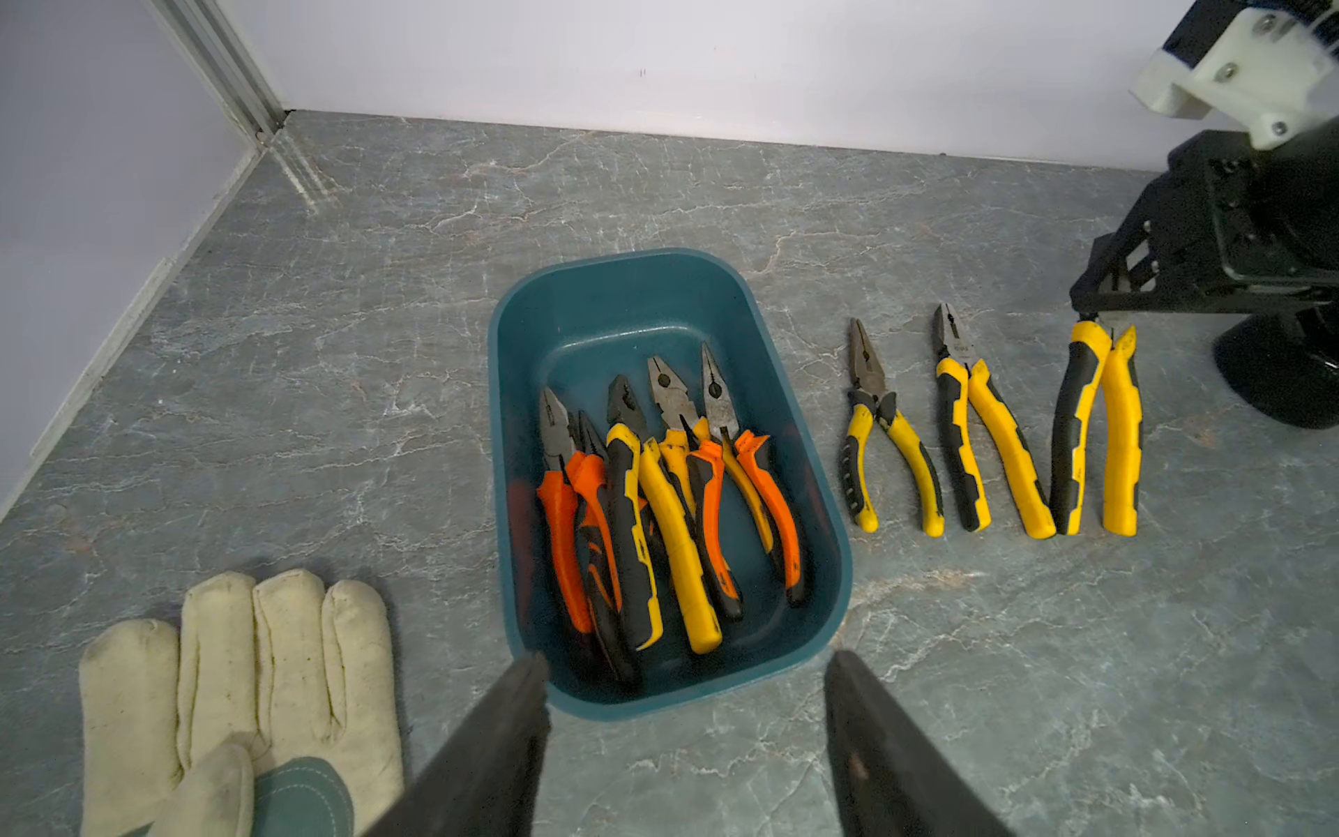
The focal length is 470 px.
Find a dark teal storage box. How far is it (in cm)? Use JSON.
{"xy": [583, 318], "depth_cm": 33.9}
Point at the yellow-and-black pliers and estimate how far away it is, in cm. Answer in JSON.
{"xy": [1099, 367], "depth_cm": 28.4}
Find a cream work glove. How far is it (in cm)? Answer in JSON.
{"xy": [239, 722], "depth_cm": 22.9}
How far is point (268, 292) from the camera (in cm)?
37.0
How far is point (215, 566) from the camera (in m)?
0.27
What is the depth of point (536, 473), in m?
0.29
